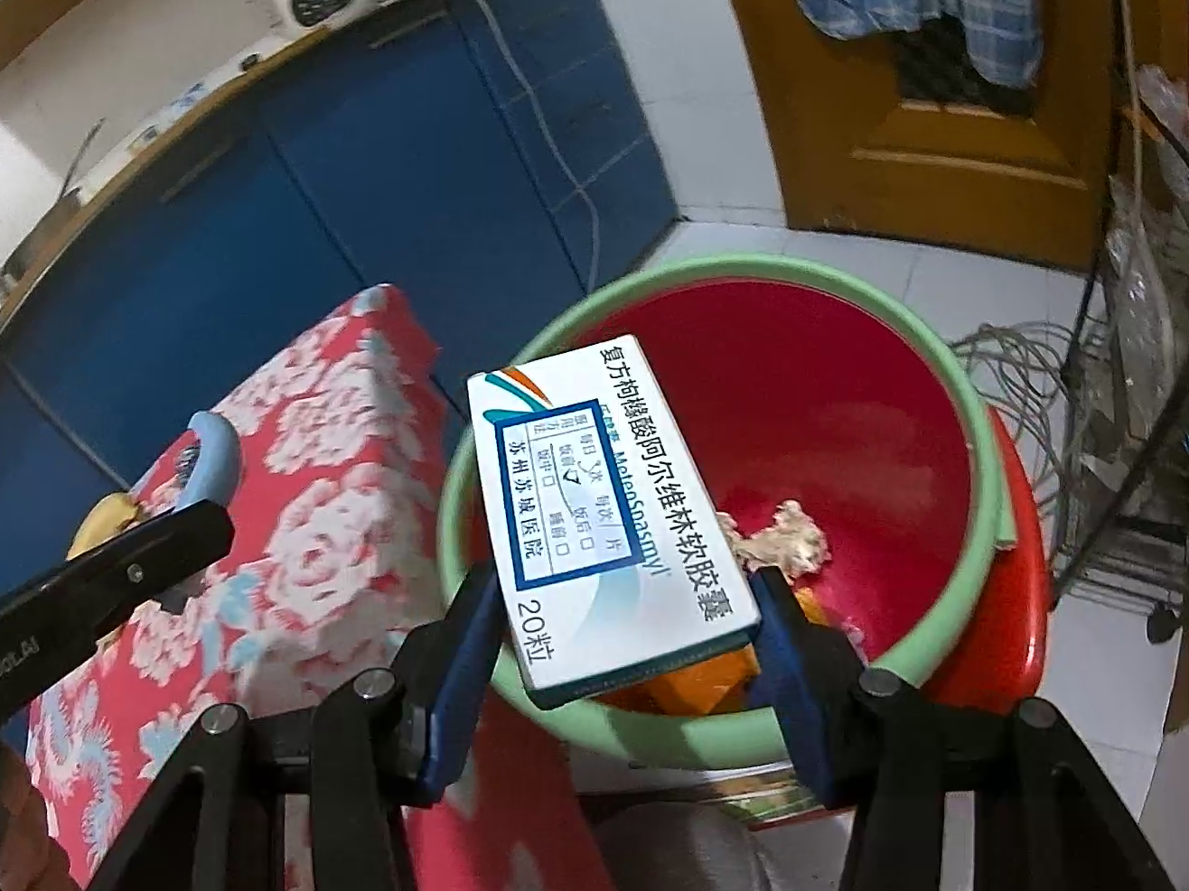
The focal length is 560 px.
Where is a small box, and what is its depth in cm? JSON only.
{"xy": [623, 584], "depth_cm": 10.9}
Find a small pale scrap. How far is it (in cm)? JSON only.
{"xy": [790, 543], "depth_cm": 40.4}
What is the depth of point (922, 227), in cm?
98.0
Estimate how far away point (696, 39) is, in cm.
92.6
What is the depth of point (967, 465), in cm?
19.7
